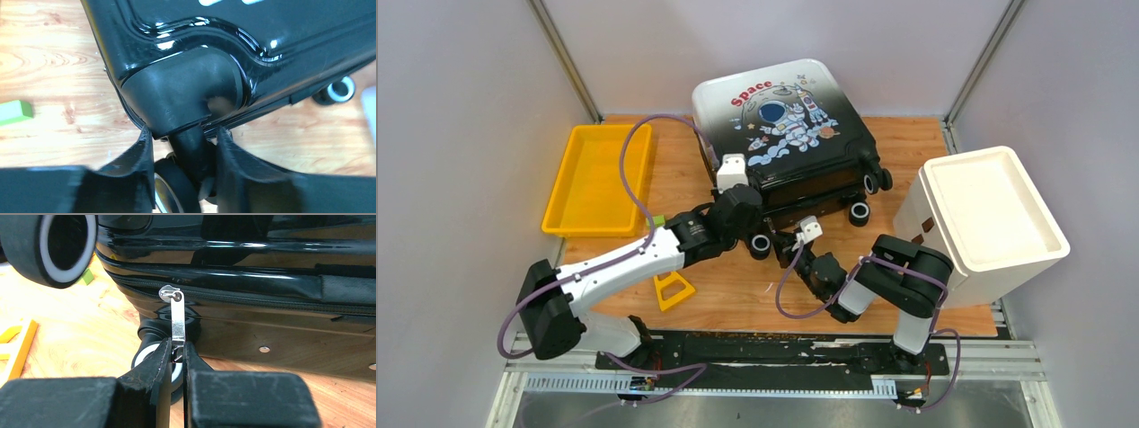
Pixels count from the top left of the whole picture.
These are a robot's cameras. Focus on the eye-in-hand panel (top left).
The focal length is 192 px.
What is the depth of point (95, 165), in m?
0.308
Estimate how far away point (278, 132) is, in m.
0.364
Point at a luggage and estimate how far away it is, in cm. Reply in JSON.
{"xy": [186, 53], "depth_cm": 12.0}
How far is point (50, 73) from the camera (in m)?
0.324
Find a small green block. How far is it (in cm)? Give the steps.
Location: (13, 111)
Endpoints: (12, 100), (17, 121)
Size in pixels = sqrt((17 - 12)**2 + (121 - 100)**2) = 22 px
Real size ~ 3.4 cm
Depth = focal length * real size / size in pixels = 192 * 3.4 / 22 = 29.7 cm
